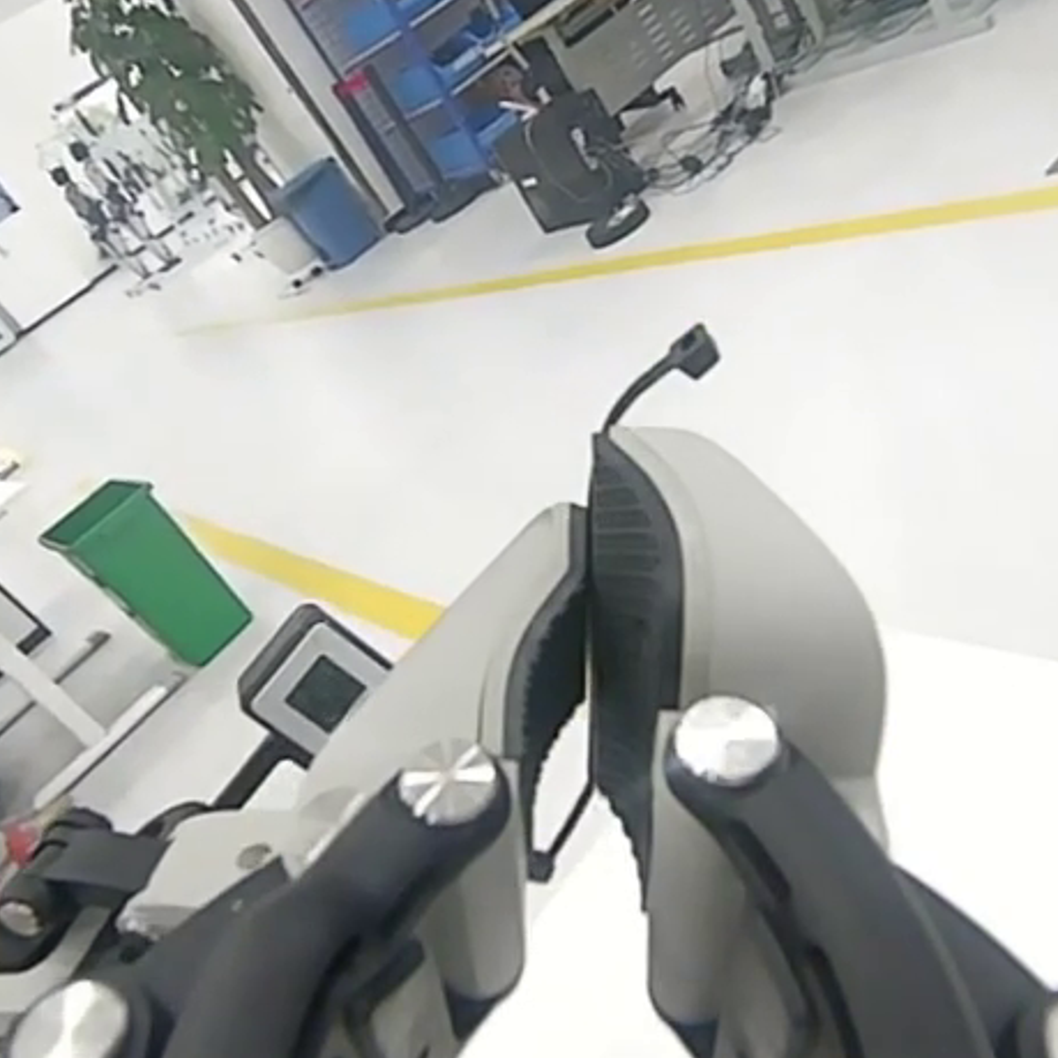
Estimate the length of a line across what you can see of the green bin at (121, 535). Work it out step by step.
True span ≈ 49.1 cm
Edges: (83, 501), (227, 644)
Span in the image = √((227 − 83)² + (644 − 501)²) = 203 px
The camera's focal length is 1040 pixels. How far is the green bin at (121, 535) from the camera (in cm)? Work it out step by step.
Distance from the camera = focal length × true span ÷ span in the image = 1040 × 49.1 ÷ 203 = 251.5 cm
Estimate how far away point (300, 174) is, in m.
5.379
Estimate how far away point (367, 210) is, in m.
5.582
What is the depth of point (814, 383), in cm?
217.6
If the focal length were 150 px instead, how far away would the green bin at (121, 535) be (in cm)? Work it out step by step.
Distance from the camera = focal length × true span ÷ span in the image = 150 × 49.1 ÷ 203 = 36.3 cm
